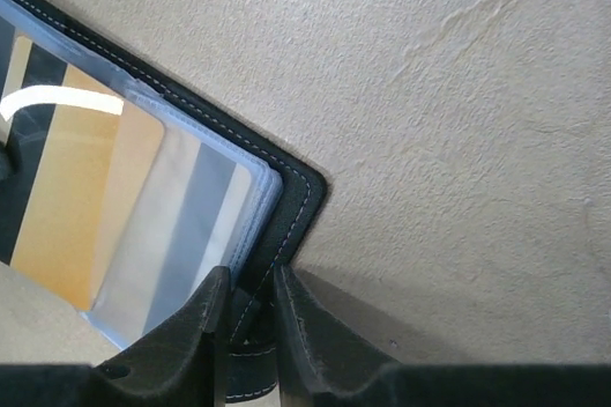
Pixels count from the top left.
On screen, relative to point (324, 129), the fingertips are lower.
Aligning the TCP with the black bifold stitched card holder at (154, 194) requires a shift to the left.
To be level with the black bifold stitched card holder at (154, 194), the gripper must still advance 23 millimetres.
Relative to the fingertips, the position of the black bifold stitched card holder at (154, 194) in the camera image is higher.
